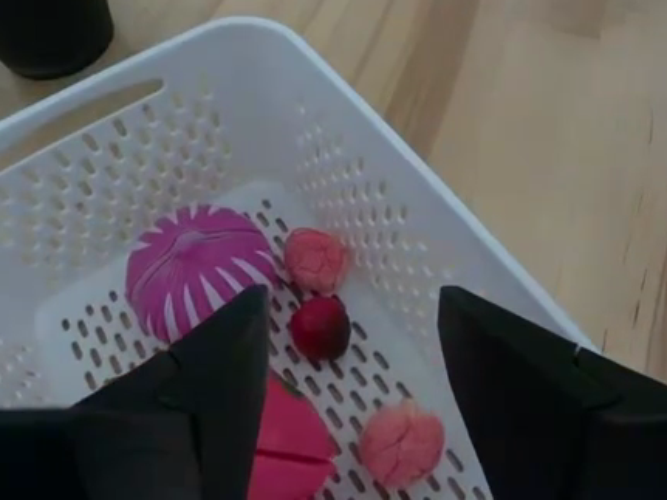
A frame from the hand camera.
Find the true width of the red strawberry located at 322,324. Report lengths in millimeters.
22 mm
i need the depth for the red strawberry located at 322,324
1) 182 mm
2) 785 mm
3) 378 mm
1) 182 mm
